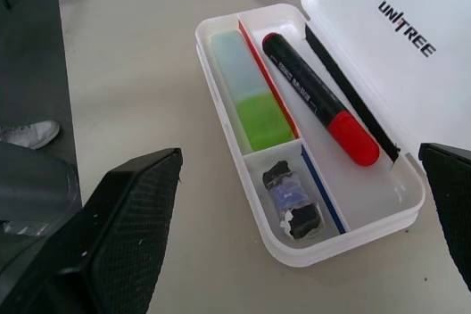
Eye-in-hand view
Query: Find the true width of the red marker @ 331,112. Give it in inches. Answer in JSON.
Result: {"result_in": 0.7}
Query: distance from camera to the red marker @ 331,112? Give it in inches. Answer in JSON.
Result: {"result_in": 8.6}
